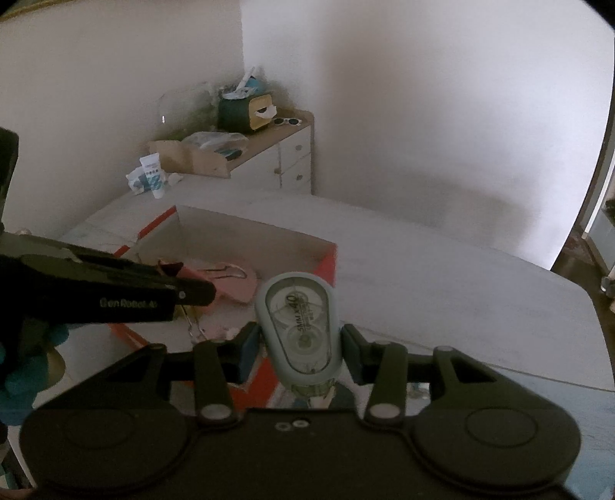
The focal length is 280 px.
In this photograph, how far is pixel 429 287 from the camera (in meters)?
0.43

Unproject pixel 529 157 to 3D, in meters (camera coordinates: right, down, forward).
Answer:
(0.895, -0.413, 0.799)

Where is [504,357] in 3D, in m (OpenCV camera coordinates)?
(0.294, 0.138, 0.320)

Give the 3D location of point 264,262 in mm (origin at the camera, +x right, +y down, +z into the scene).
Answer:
(-55, 0, 419)

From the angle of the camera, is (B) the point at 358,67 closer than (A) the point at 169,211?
No

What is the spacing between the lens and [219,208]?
2.031 ft

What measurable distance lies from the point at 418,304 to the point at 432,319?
0.03 m

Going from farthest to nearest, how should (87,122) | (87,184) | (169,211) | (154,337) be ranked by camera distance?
1. (87,184)
2. (87,122)
3. (169,211)
4. (154,337)

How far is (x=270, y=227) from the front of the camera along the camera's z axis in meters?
0.38

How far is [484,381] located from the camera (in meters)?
0.07

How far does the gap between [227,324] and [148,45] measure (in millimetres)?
899

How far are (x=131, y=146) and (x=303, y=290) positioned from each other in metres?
0.87

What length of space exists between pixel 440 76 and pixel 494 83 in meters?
0.21

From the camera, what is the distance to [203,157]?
0.73 meters

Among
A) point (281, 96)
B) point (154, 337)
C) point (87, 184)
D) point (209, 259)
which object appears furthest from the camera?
point (281, 96)

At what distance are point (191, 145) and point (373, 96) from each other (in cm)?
72.0

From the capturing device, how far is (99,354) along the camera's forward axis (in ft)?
1.08

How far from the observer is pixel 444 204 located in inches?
43.70

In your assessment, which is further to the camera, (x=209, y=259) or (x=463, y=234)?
(x=463, y=234)

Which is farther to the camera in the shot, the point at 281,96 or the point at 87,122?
the point at 281,96

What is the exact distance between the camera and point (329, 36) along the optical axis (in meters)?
0.87

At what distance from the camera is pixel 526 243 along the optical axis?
1.00 metres
